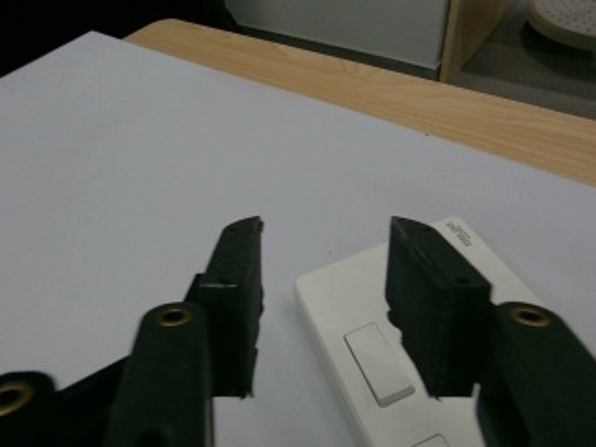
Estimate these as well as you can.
**Estimate the true distance between point (311, 343) and point (110, 252).**
131 mm

**Estimate the true distance between point (438, 265) and point (542, 270).**
148 mm

**Estimate the true distance between point (280, 105) and point (38, 86).**
251 mm

**430 mm — is point (110, 252) closer than that to the camera? Answer yes or no.**
yes

**Camera distance of point (542, 270)?**
195 mm

**What's nearer the camera in this picture, point (459, 94) or point (38, 86)?**
point (459, 94)

